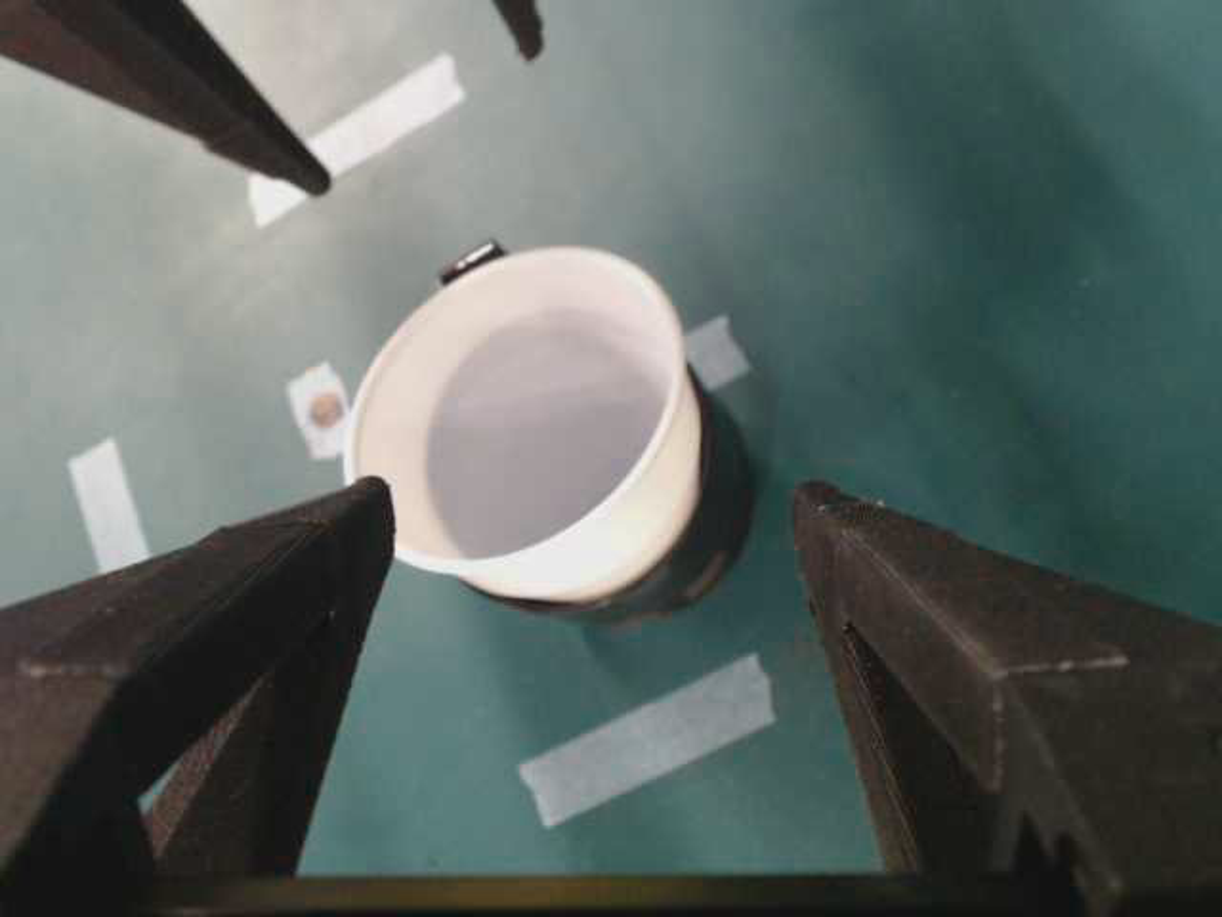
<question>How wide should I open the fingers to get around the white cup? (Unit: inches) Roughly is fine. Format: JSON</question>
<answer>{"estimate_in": 3}</answer>
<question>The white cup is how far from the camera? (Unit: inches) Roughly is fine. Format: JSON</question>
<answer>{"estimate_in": 11}</answer>
